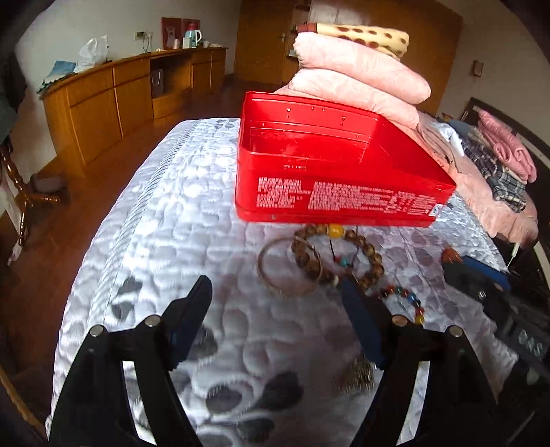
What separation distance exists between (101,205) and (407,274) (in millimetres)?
1227

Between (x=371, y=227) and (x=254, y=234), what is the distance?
12.1cm

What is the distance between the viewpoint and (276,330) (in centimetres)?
12.6

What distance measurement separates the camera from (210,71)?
194.2cm

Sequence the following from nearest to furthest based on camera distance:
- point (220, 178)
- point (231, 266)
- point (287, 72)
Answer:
point (231, 266) → point (220, 178) → point (287, 72)

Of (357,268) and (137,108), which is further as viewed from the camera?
(137,108)

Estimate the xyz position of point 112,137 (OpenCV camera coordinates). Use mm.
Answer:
(-1127, -599, 1076)

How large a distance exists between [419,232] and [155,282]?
10.86 inches

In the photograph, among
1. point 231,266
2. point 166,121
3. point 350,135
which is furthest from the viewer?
point 166,121

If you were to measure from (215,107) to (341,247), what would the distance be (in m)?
2.185

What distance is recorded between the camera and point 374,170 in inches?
6.19

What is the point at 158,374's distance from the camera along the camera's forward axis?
0.149 feet

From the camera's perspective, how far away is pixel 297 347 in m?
0.119

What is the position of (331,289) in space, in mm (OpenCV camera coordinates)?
(43, 50, 152)

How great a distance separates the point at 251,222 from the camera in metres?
0.191

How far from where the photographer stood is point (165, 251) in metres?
0.155

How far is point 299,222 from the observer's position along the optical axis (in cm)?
19.4

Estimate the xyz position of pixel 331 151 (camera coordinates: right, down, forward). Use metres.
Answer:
(0.099, -0.126, 0.349)

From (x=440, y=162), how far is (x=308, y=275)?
877 millimetres

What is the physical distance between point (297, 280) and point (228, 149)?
0.207 m

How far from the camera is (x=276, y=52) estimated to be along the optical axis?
278.5 centimetres

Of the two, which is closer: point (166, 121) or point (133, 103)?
point (133, 103)

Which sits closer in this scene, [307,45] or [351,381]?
[351,381]
